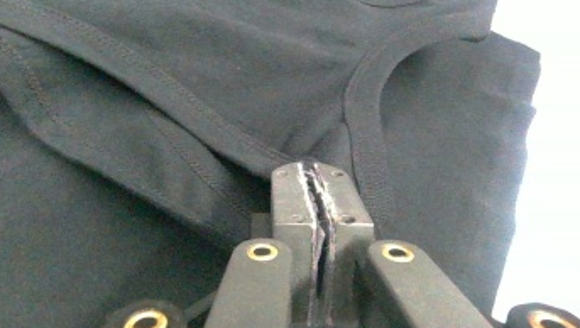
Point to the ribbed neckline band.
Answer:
(364, 127)

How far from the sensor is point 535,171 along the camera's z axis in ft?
0.779

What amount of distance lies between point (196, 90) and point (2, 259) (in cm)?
10.8

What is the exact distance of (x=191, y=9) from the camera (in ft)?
0.636

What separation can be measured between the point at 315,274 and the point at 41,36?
16.1cm

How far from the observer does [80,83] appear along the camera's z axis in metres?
0.165

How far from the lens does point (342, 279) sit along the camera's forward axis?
84 mm

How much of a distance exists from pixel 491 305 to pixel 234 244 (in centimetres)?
12.7

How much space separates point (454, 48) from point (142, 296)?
272mm

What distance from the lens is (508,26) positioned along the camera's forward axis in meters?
0.335

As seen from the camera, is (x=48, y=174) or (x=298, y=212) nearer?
(x=298, y=212)

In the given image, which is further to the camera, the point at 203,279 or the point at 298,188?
the point at 203,279

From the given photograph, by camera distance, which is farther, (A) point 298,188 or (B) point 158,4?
(B) point 158,4

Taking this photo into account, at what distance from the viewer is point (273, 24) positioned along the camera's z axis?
0.224 metres

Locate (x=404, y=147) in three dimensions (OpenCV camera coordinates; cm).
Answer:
(6.6, -0.9, 21.6)

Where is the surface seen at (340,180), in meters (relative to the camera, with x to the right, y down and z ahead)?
(0.015, 0.005, 0.112)

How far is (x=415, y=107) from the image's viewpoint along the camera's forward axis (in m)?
0.237

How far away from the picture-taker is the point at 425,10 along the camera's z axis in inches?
9.25
